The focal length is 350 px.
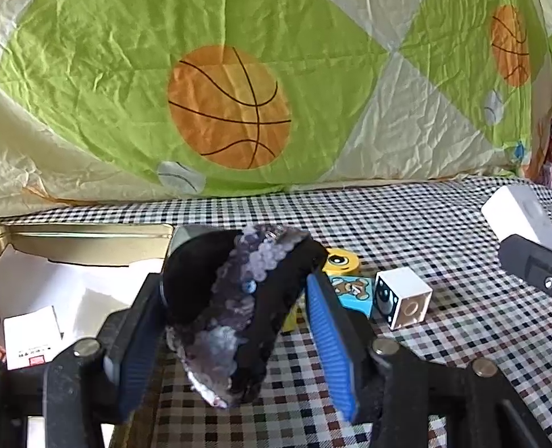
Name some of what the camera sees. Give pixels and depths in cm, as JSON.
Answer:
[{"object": "black sequined hair clip", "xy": [240, 315], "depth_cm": 10.9}, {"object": "white card", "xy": [33, 335], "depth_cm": 17.7}, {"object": "white cube", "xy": [403, 297], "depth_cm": 23.9}, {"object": "checked tablecloth", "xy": [457, 334], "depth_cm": 23.9}, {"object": "blue bear tile", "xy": [352, 292], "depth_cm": 24.6}, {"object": "yellow round toy", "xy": [340, 260], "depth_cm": 28.6}]

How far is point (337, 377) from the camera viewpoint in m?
0.083

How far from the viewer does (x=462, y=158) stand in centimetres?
54.3

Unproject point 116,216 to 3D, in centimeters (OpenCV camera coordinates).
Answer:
(-20.4, -0.8, 41.5)

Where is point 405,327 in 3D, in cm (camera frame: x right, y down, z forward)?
(10.3, 8.2, 25.2)

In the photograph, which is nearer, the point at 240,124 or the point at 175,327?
the point at 175,327

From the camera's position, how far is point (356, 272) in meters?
0.279

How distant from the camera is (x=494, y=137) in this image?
54.9 centimetres

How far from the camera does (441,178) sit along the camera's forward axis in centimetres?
55.1

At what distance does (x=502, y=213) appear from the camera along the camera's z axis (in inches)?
5.94

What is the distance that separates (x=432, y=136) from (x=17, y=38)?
0.611 meters

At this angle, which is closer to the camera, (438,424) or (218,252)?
(218,252)

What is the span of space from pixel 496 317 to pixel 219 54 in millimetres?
403

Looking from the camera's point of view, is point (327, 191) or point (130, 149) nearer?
point (130, 149)

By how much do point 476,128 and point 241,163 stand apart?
42.3 cm

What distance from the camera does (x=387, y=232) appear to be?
399mm

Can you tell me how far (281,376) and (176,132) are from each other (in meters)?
0.305

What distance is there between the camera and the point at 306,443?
0.540ft
